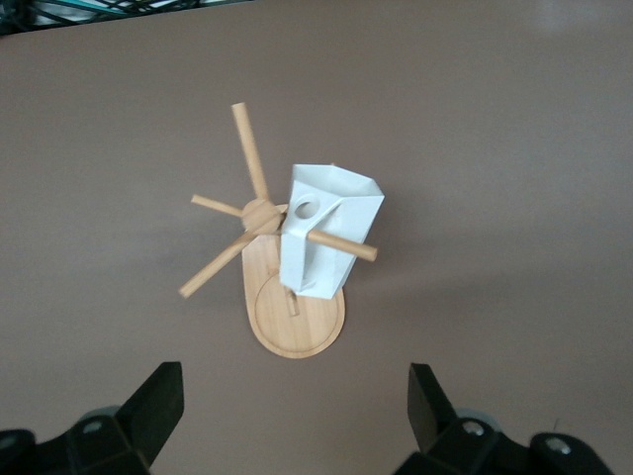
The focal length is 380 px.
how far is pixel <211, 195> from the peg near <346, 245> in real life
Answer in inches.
The actual distance between the peg near <346, 245> and pixel <211, 195> is close to 13.0 in.

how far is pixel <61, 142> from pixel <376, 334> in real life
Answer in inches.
The actual distance between pixel <376, 334> and pixel <61, 142> is close to 20.7 in.

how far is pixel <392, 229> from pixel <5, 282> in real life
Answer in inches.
The actual distance between pixel <5, 282> and pixel <392, 229> is close to 21.9 in.

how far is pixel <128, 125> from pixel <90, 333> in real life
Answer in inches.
The actual distance between pixel <90, 333> and pixel <128, 125> is close to 11.9 in.

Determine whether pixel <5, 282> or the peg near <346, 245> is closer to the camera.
Depth-wise, of pixel <5, 282> and the peg near <346, 245>, the nearer is the peg near <346, 245>.

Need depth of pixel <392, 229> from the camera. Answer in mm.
Pixel <392, 229> is at a depth of 554 mm.

